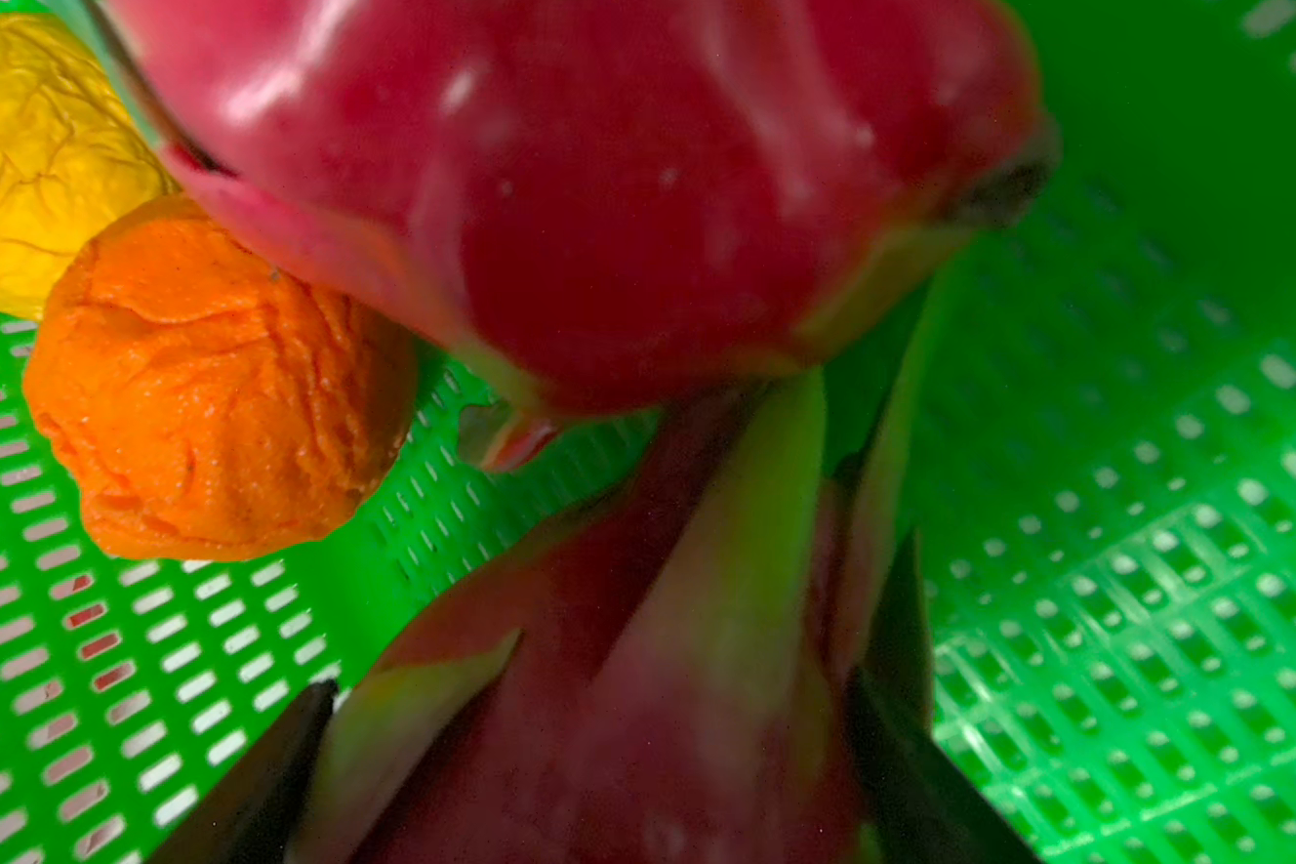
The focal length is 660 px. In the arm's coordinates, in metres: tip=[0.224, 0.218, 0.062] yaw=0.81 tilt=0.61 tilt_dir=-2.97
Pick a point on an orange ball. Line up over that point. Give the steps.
Orange ball: at (216, 382)
Where the gripper would land: (703, 567)
Error right in the image ≈ -0.067 m
Error up in the image ≈ 0.041 m
Image right, in the arm's axes = (cos(yaw), sin(yaw)) = (cos(0.81), sin(0.81)) = (0.689, 0.724)
Image up, in the arm's axes = (-sin(yaw), cos(yaw)) = (-0.724, 0.689)
Move = error right × image right + error up × image up = -0.067 × (0.689, 0.724) + 0.041 × (-0.724, 0.689) = (-0.076, -0.020) m
Target = tip + move = (0.224, 0.218) + (-0.076, -0.020) = (0.148, 0.198) m
Length of the move = √((-0.076)² + (-0.020)²) = 0.079 m
Lined up before moving (within 0.02 m)? 0.079 ≥ 0.02, so no
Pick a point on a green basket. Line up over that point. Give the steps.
Green basket: at (1281, 66)
Where the gripper would land: (703, 567)
Error right in the image ≈ 0.079 m
Error up in the image ≈ 0.084 m
Image right, in the arm's axes = (cos(yaw), sin(yaw)) = (cos(0.81), sin(0.81)) = (0.689, 0.724)
Image up, in the arm's axes = (-sin(yaw), cos(yaw)) = (-0.724, 0.689)
Move = error right × image right + error up × image up = 0.079 × (0.689, 0.724) + 0.084 × (-0.724, 0.689) = (-0.006, 0.115) m
Target = tip + move = (0.224, 0.218) + (-0.006, 0.115) = (0.218, 0.333) m
Length of the move = √((-0.006)² + 0.115²) = 0.115 m
Lined up before moving (within 0.02 m)? 0.115 ≥ 0.02, so no
